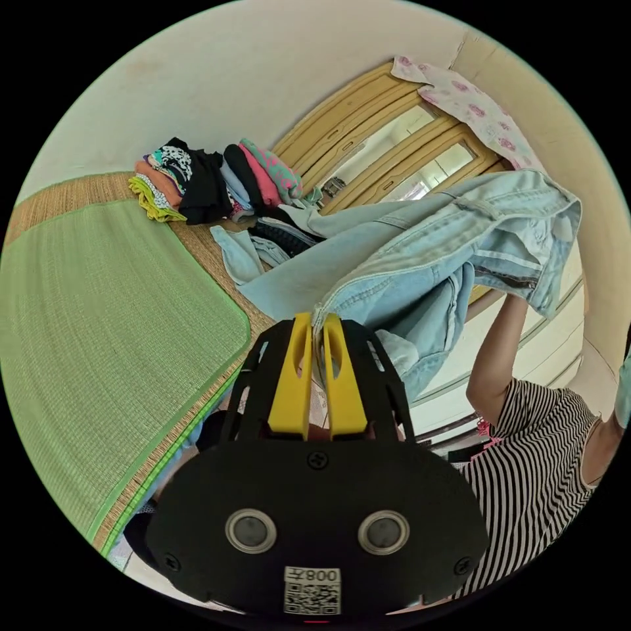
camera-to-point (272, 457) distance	5 cm
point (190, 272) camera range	48 cm
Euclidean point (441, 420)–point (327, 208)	226 cm
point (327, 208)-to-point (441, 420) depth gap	48 cm
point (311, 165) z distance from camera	96 cm
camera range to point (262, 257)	77 cm
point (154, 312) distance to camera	34 cm
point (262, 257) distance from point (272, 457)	82 cm
